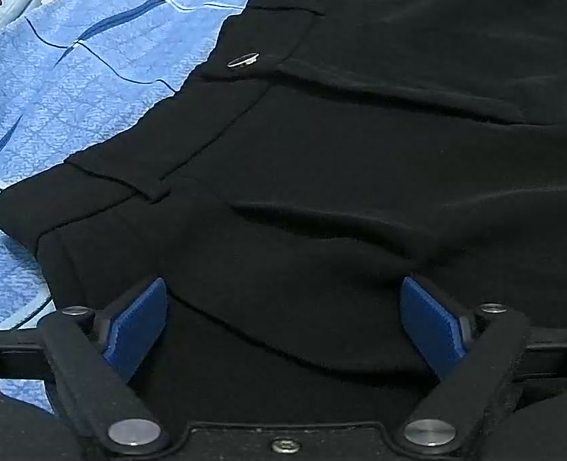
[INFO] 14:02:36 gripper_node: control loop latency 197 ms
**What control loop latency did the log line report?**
197 ms

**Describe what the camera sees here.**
A pair of black pants is laid out on a light blue, textured cover with darker blue lines on it. The waistband runs diagonally across the left side, with a belt loop and a metal fastener visible. Two dark gripper fingers with blue pads reach in from the bottom of the view.

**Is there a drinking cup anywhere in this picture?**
No, there is no cup in view.

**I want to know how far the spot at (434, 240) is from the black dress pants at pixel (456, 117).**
0.075 m

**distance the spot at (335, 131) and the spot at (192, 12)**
0.200 m

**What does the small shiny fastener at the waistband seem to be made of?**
It seems to be made of metal.

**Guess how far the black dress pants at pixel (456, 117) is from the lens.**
0.209 m

